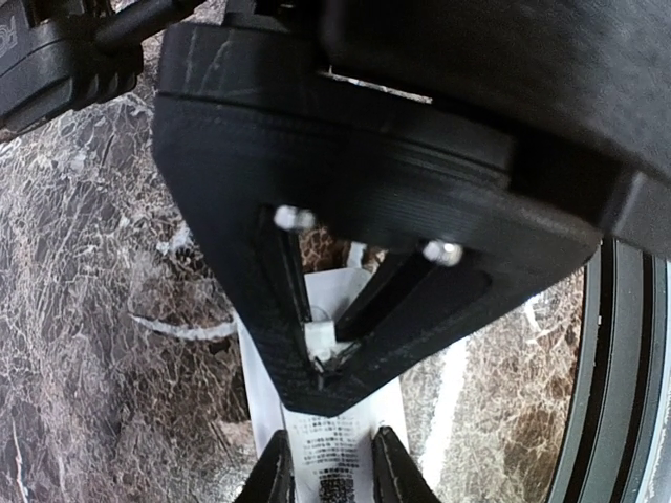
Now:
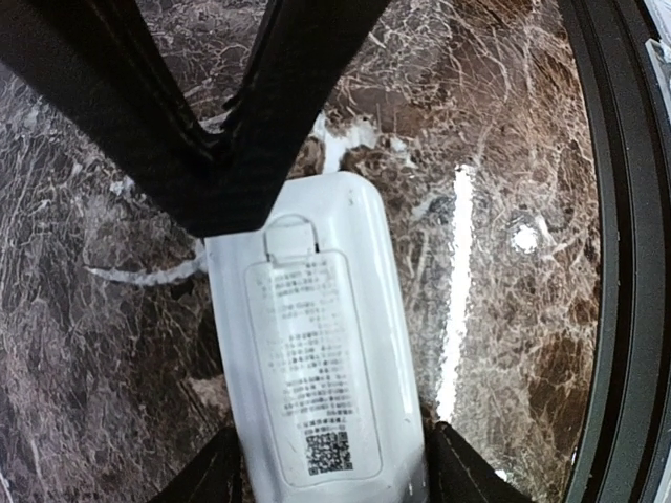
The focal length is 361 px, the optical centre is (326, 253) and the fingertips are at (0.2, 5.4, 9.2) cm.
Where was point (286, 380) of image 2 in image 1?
[306, 439]
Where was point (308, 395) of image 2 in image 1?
[324, 450]
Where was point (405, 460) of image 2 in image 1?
out of view
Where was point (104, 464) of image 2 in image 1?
[130, 485]
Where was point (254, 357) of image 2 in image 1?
[280, 415]
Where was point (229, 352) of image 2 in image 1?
[259, 407]
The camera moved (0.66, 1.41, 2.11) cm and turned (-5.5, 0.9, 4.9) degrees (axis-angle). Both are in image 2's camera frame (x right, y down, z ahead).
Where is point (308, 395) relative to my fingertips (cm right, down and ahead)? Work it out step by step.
Same point in image 1: (324, 450)
Lens distortion: too large to triangulate
Estimated depth ≈ 7.9 cm
Right of the camera ≈ -0.4 cm
Down from the camera ≈ 3.3 cm
From the fingertips = (right, down, depth) - fingertips = (-0.4, 3.3, 7.9) - (0.2, 5.4, 9.2) = (-0.6, -2.1, -1.3) cm
Is that point where the fingertips would close? no
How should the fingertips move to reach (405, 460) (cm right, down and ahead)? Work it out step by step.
Same point in image 1: out of view, so can't triangulate
Estimated depth ≈ 7.9 cm
Right of the camera ≈ 2.0 cm
Down from the camera ≈ 5.2 cm
From the fingertips = (right, down, depth) - fingertips = (2.0, 5.2, 7.9) - (0.2, 5.4, 9.2) = (1.8, -0.2, -1.3) cm
Is that point where the fingertips would close? yes
